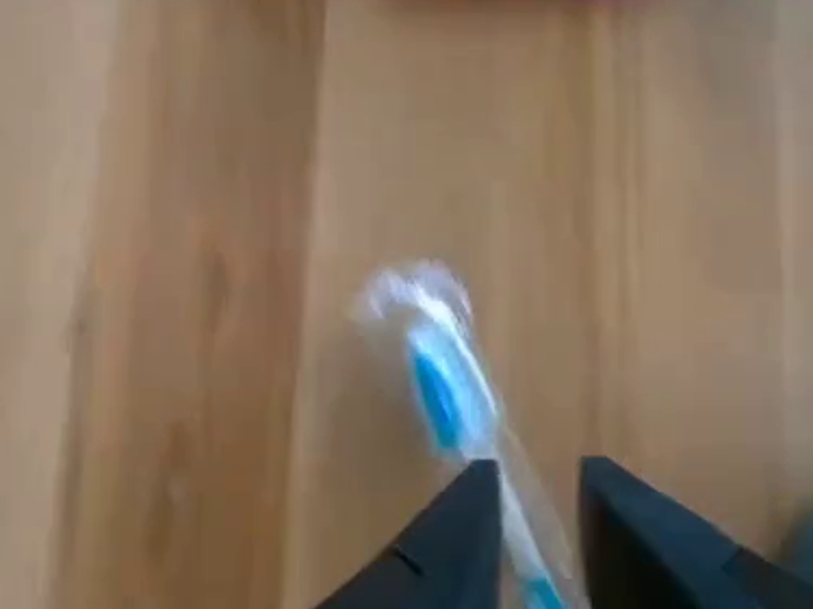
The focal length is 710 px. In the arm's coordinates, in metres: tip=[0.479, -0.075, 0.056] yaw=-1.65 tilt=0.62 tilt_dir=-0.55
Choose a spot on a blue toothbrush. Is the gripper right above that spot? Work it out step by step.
Blue toothbrush: at (443, 397)
Spot straight below the gripper: (450, 484)
Gap right in the picture: about -0.004 m
Gap up in the picture: about 0.019 m
Picture right, in the arm's axes = (cos(yaw), sin(yaw)) = (cos(-1.65), sin(-1.65)) = (-0.079, -0.997)
Picture up, in the arm's axes = (-sin(yaw), cos(yaw)) = (0.997, -0.079)
Move = gap right * picture right + gap up * picture up = -0.004 * (-0.079, -0.997) + 0.019 * (0.997, -0.079) = (0.019, 0.002) m
New position = tip + move = (0.479, -0.075) + (0.019, 0.002) = (0.498, -0.073) m
Length of the move = sqrt(0.019^2 + 0.002^2) = 0.019 m
Lined up (within 0.02 m)? 0.019 < 0.02, so yes
